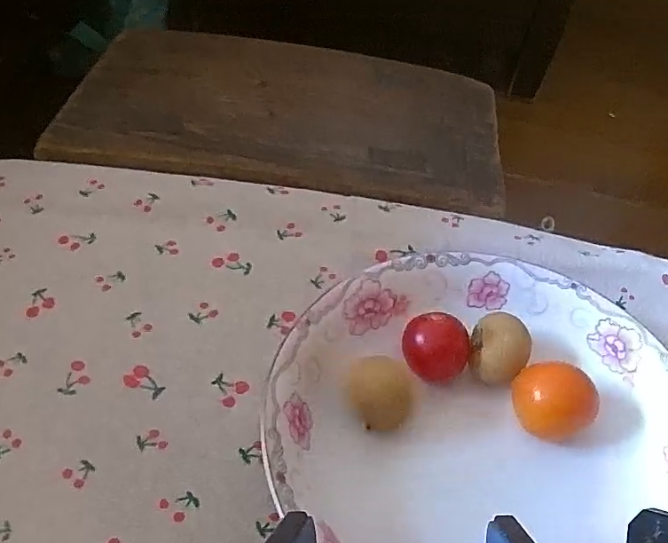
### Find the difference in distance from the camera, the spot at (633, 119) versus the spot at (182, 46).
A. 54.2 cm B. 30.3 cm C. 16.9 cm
A.

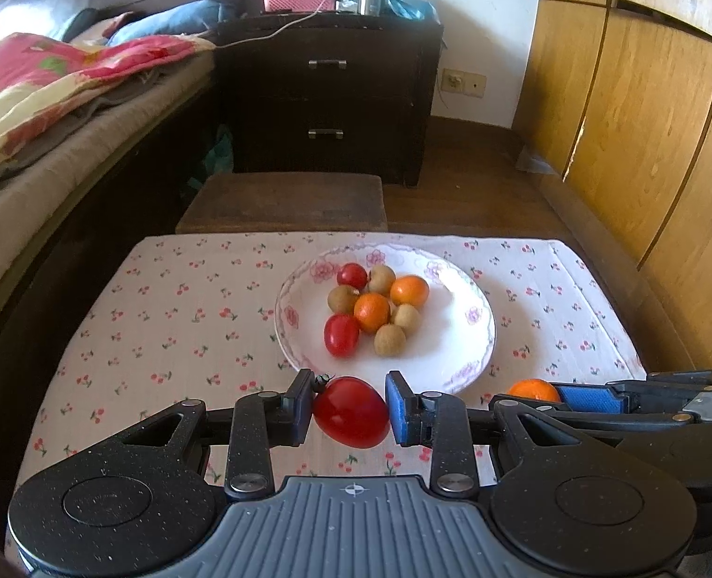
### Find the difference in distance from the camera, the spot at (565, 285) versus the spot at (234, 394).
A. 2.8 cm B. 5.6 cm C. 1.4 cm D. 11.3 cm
D.

